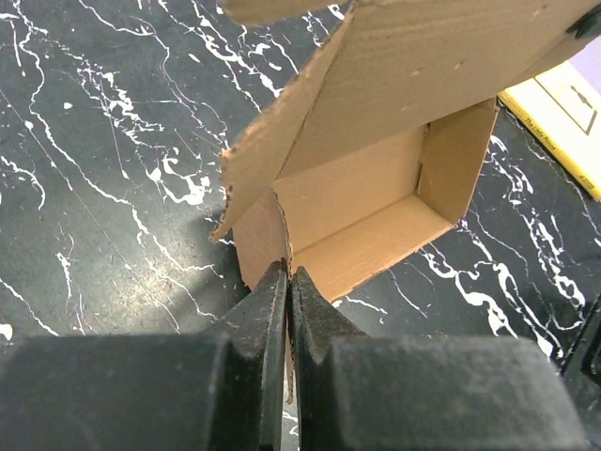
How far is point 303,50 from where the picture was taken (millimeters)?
339 millimeters
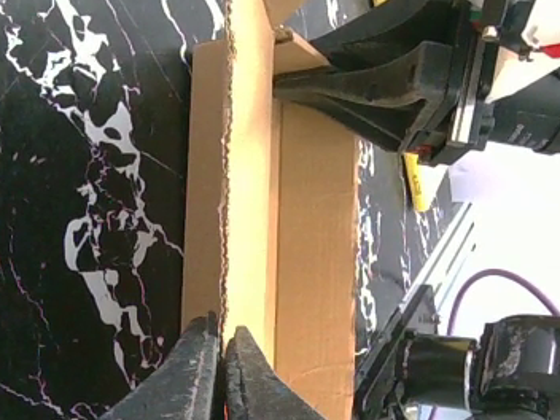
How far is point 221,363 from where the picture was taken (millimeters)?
120 millimeters
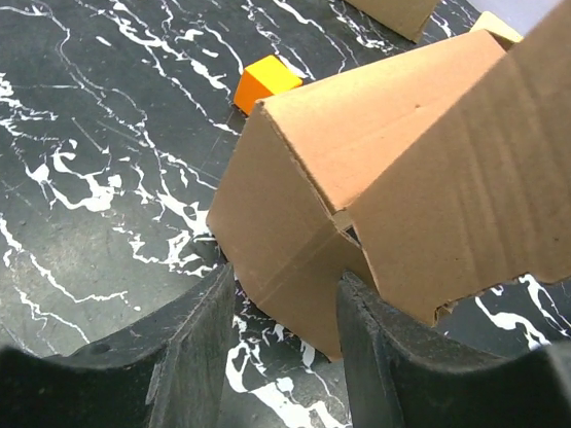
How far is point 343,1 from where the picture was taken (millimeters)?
398 millimeters
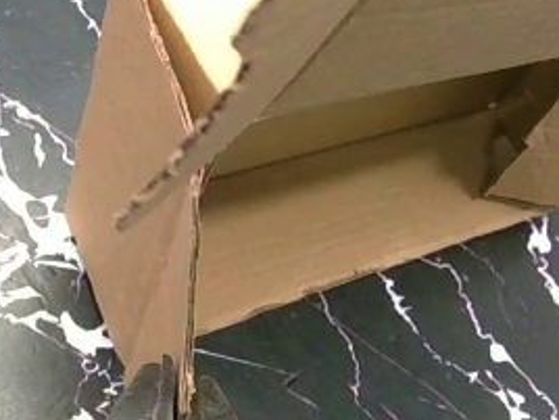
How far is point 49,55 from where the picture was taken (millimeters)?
263 millimeters
